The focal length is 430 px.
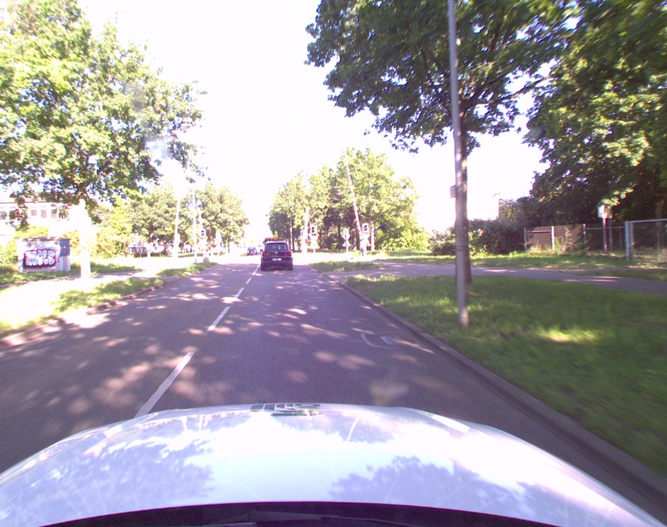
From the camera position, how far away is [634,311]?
8.16 meters

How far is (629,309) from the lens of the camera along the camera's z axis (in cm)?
825

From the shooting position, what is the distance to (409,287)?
11.9 metres

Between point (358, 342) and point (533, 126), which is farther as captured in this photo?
point (533, 126)

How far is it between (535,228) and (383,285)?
2149 centimetres

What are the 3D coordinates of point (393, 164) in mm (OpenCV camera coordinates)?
(6680, -11635, 51502)

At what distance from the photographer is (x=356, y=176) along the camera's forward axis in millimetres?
60694

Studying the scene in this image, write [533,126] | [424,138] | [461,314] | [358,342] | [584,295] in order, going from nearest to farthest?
[358,342]
[461,314]
[584,295]
[424,138]
[533,126]

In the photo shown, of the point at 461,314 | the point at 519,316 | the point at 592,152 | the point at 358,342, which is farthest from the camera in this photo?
the point at 592,152

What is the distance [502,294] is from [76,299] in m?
11.3

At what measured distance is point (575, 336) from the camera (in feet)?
21.4

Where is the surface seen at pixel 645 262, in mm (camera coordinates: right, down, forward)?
(12347, -99, 19086)

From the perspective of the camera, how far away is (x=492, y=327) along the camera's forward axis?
7.14 meters

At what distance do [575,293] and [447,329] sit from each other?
4418mm

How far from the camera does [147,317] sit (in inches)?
364

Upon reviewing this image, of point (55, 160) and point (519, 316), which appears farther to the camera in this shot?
point (55, 160)

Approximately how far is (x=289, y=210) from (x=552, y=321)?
52.2 meters

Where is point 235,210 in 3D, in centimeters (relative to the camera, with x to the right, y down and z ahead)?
(-1290, -669, 5367)

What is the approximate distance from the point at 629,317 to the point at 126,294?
12717mm

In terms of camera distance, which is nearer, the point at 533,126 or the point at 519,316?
the point at 519,316

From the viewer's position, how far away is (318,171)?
56.9 meters

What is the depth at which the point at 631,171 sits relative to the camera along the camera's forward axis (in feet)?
78.7

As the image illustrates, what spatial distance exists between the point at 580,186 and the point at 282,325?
2888 centimetres
